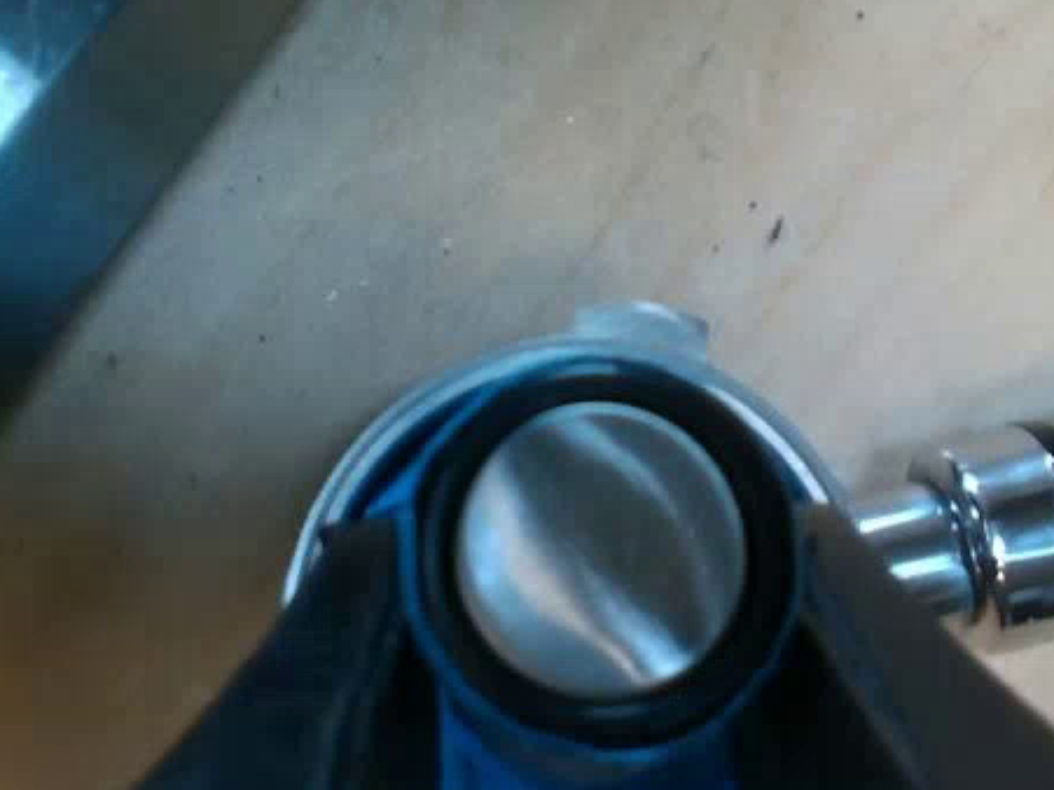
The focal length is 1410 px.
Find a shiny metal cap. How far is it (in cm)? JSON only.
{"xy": [601, 548], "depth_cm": 8.9}
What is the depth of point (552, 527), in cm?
8.9
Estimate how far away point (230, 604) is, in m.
0.156
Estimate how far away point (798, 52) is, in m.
0.172
